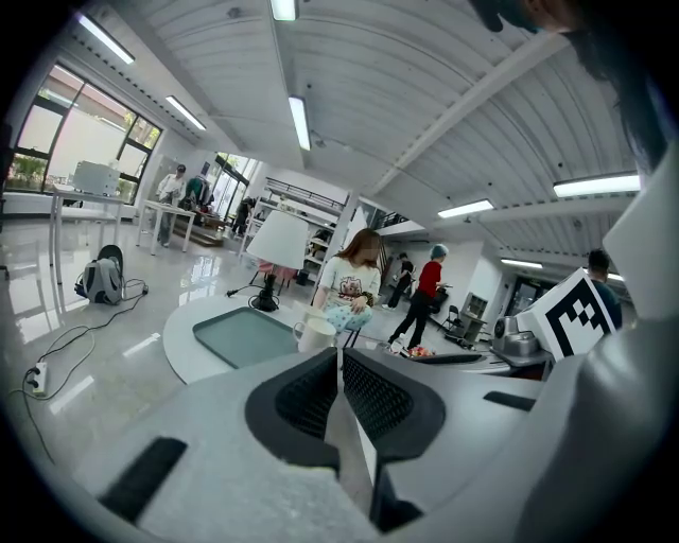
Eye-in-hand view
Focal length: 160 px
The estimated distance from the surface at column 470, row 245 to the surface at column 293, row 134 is 17.7 feet.
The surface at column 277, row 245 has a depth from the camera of 1.6 feet.
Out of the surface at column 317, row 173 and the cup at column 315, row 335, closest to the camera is the cup at column 315, row 335.
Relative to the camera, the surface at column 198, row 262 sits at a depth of 7.4 feet.
